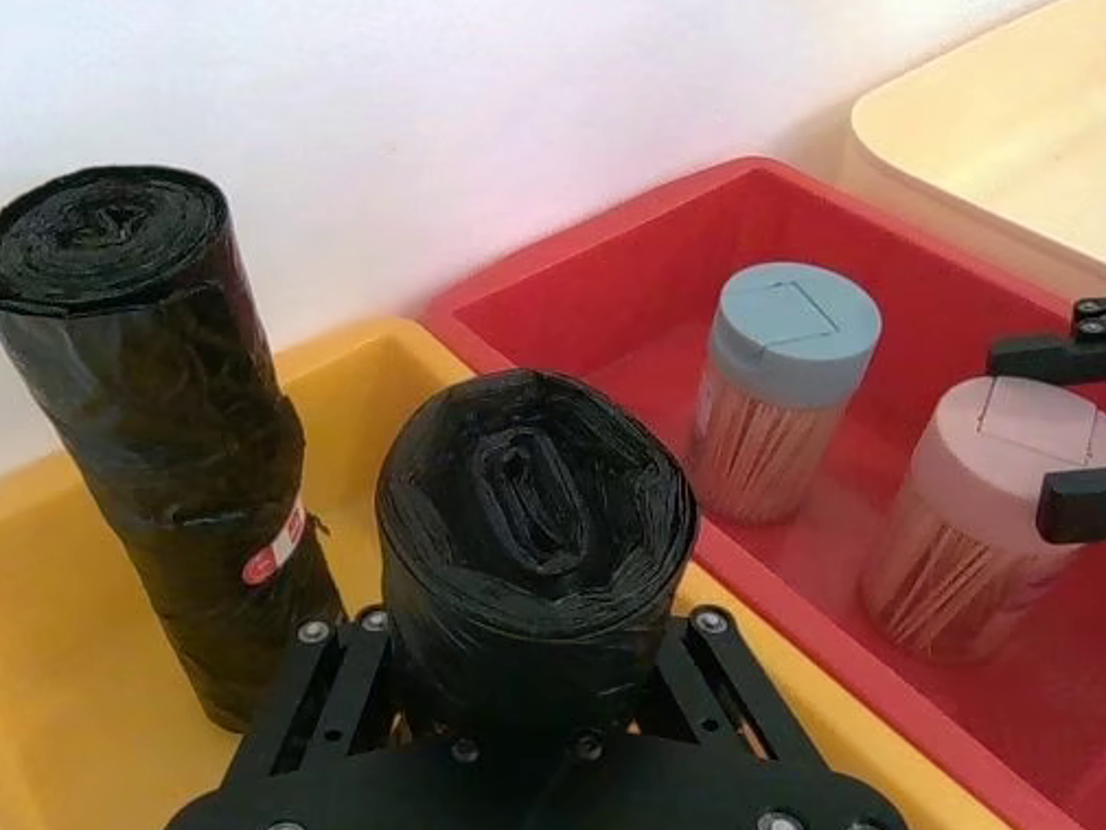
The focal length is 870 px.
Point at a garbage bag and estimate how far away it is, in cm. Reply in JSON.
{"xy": [542, 511], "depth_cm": 11.3}
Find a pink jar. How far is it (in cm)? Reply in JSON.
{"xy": [999, 511], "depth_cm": 22.9}
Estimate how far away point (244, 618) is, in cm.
21.6
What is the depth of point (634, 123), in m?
0.331
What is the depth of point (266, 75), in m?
0.229
